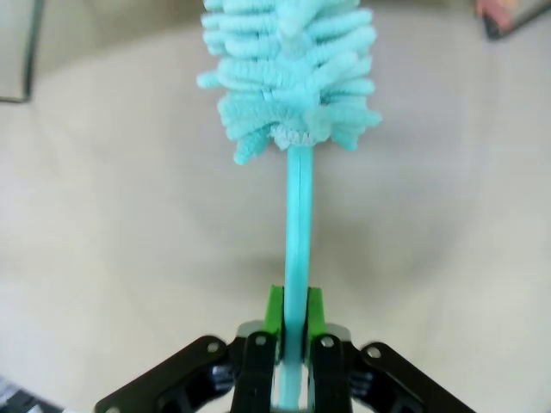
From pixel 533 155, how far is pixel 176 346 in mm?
312

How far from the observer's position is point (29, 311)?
311 millimetres

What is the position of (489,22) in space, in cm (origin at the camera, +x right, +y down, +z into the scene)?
(14.3, -12.5, 13.8)

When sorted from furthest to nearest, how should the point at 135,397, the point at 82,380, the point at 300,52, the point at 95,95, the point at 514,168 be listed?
the point at 82,380
the point at 95,95
the point at 514,168
the point at 300,52
the point at 135,397

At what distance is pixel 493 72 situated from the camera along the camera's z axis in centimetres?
14.7

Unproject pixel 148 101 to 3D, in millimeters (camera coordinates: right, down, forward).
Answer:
(-88, -83, 209)

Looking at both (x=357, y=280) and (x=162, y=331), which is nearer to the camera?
(x=357, y=280)

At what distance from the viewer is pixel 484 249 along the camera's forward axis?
17.2 cm

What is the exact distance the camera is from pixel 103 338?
275 millimetres

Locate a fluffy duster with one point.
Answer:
(294,77)

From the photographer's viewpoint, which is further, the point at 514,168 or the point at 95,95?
the point at 95,95

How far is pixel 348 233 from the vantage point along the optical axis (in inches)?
7.61

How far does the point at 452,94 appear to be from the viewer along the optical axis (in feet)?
0.520

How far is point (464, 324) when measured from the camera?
185 millimetres

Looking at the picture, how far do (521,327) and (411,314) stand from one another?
99 millimetres

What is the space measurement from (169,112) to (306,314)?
0.163 metres

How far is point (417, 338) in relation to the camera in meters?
0.196

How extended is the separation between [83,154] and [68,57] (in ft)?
0.315
